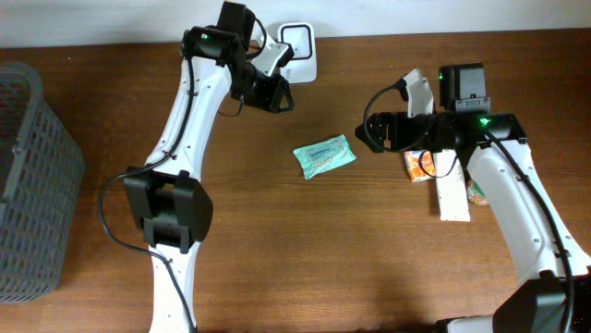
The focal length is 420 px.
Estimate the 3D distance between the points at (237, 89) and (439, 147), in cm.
34.3
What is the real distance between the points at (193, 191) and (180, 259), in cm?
13.2
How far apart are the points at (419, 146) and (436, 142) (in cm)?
4.0
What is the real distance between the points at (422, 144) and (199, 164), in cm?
35.7
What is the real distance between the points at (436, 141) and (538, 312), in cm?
30.7
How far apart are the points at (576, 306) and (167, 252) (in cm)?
50.6
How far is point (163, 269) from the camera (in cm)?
60.6
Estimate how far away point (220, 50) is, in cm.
59.4
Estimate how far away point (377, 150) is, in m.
0.700
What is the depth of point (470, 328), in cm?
61.1
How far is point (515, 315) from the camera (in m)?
0.443
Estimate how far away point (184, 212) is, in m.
0.538
